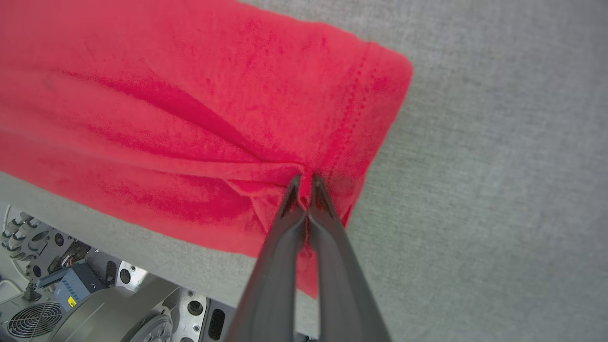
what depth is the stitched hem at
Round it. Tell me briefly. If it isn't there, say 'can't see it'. 10 cm or so.
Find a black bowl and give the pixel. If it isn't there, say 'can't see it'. can't see it
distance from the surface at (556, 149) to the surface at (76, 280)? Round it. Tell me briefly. Approximately 63 cm.
